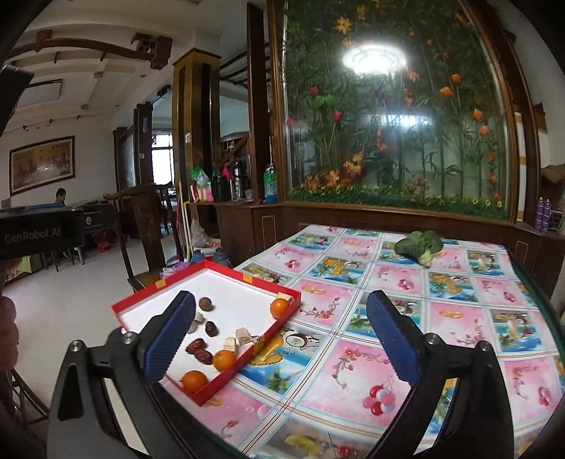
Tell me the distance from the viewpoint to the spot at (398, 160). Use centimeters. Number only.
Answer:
124.9
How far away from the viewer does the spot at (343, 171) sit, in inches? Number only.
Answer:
56.7
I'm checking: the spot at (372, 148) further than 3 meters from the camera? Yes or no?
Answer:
no
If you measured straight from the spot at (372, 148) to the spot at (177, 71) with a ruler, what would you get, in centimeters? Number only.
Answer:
239.1
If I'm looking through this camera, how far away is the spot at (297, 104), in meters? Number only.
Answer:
1.490
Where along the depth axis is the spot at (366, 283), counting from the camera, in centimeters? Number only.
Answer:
44.7
